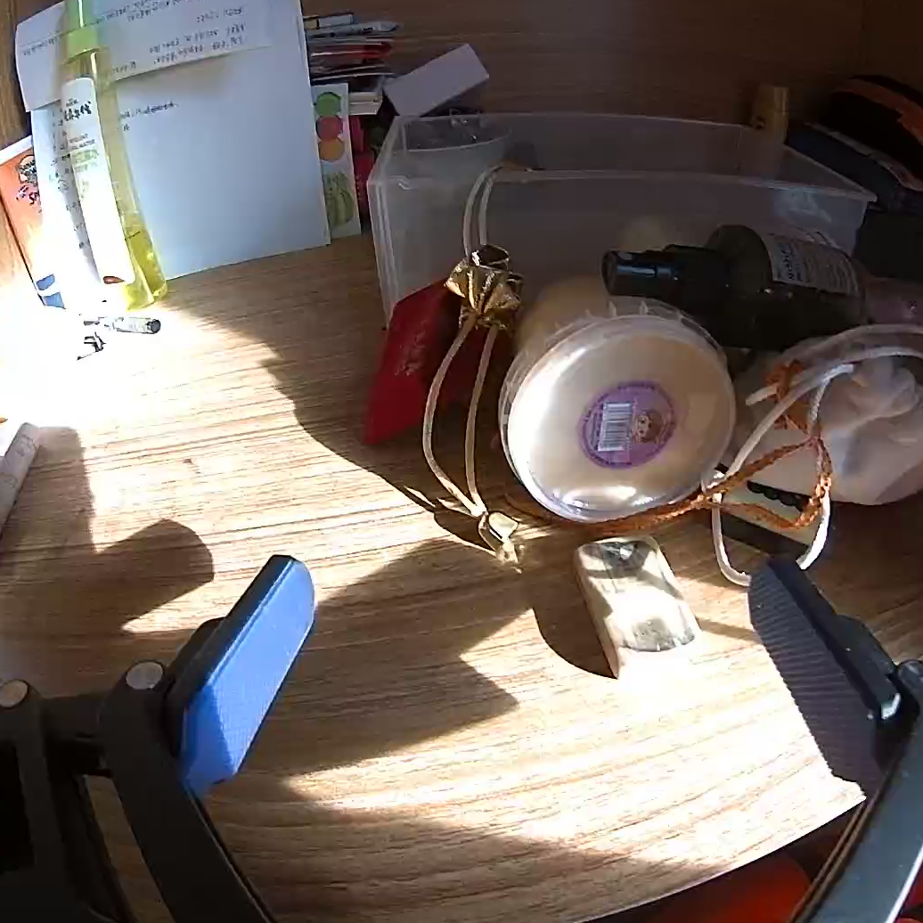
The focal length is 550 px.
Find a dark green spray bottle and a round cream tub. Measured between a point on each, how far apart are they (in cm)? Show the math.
Dark green spray bottle: pixel (755, 281), depth ≈ 14.7 cm
Round cream tub: pixel (617, 415), depth ≈ 14.9 cm
Gap in the image plane ≈ 5.7 cm
Depth gap = 14.9 − 14.7 = 0.2 cm
Distance = √(gap in the image plane² + depth gap²) = √(5.7² + 0.2²) = 5.7 cm
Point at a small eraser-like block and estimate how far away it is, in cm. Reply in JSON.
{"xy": [635, 602], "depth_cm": 13.7}
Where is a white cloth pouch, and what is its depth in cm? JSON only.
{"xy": [880, 420], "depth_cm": 13.9}
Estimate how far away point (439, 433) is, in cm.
20.4
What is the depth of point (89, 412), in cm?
20.9
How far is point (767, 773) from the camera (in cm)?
10.5
